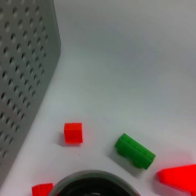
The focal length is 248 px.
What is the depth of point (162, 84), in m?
0.235
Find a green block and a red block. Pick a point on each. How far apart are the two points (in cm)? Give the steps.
Green block: at (135, 151), depth ≈ 20.3 cm
Red block: at (73, 132), depth ≈ 21.3 cm
Difference in the image plane ≈ 5.2 cm
Depth difference = 21.3 - 20.3 = 1.0 cm
Distance = √(difference in the image plane² + depth difference²) = √(5.2² + 1.0²) = 5.3 cm
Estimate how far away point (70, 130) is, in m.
0.212
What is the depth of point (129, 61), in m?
0.248
